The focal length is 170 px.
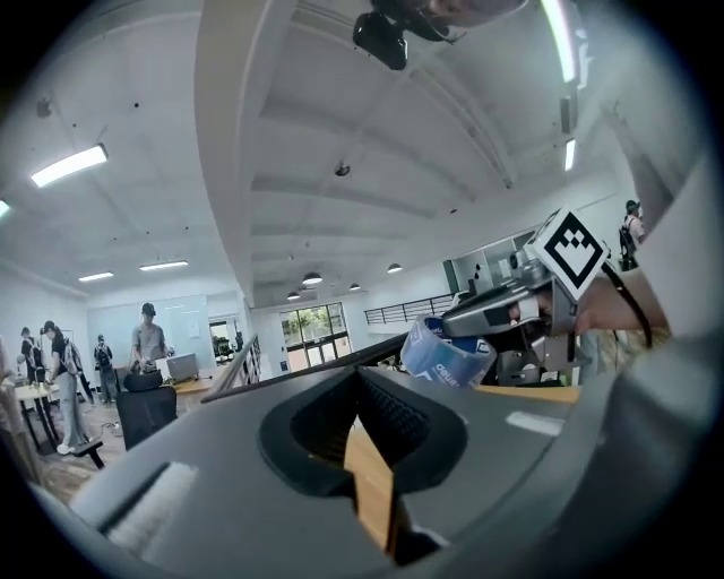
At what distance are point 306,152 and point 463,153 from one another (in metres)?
3.262

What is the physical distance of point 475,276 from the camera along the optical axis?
269.27 inches

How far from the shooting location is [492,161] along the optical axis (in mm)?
2691

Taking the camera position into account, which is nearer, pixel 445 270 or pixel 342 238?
pixel 342 238

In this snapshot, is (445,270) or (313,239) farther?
(445,270)

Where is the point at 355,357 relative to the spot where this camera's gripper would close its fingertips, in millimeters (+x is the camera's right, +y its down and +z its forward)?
(-31, 277, 653)

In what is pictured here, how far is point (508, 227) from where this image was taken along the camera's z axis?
4.369 meters

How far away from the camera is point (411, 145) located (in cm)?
257.6

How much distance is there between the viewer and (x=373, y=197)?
416.0cm

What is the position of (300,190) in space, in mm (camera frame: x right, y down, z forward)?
(-1272, -2054, 3206)

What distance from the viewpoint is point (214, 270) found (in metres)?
4.246

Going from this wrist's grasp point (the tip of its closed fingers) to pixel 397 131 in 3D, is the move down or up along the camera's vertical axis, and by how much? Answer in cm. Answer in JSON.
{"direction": "up", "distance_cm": 268.5}

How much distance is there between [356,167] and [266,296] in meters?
7.192

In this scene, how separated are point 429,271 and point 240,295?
7.205 m

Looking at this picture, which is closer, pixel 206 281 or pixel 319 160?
pixel 319 160

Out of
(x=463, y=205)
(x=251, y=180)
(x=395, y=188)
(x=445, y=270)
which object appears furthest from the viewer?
(x=445, y=270)

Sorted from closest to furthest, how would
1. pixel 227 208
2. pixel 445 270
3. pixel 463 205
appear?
pixel 227 208 < pixel 463 205 < pixel 445 270

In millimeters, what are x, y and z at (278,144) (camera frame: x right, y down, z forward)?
(-1286, -2263, 2056)

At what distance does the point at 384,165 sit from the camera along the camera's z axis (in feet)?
10.074

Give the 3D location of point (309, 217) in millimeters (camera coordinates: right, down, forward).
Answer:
(-1385, -1897, 4319)

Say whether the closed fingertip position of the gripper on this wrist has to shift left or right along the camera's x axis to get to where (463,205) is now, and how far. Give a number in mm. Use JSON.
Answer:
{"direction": "right", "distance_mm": 3709}

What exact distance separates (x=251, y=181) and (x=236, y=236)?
186.1cm

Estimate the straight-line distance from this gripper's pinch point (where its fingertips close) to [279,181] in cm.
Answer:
384.0

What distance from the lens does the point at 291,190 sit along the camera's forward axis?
310.3 cm

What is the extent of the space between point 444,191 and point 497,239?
245.5 cm

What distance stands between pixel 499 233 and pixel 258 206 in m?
7.061

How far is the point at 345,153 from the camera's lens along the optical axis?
100.54 inches
